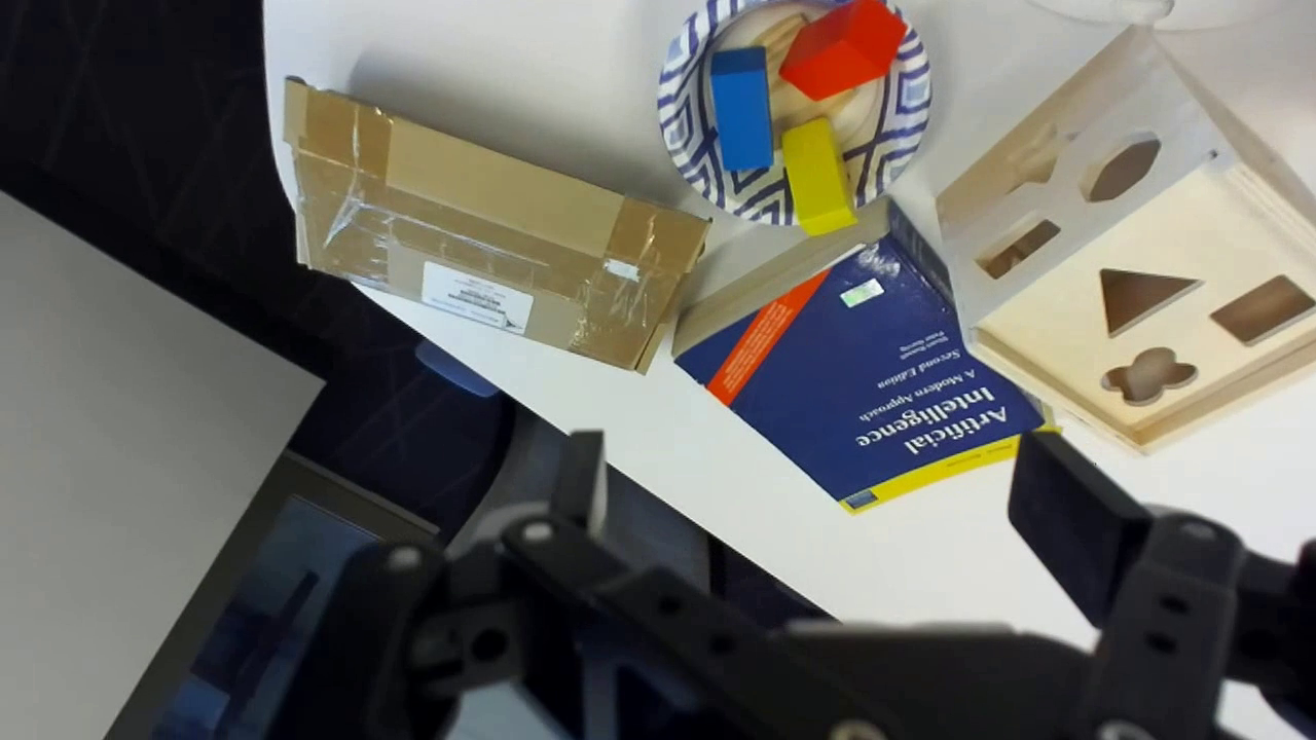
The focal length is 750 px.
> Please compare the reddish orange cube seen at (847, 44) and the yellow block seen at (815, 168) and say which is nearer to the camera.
reddish orange cube
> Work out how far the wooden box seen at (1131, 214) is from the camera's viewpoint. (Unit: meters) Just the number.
0.342
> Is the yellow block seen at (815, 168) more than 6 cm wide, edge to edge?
No
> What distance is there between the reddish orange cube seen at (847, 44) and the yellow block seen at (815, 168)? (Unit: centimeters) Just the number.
8.3
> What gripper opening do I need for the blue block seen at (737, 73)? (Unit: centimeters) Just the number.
2.9
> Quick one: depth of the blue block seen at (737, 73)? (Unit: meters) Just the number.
0.402
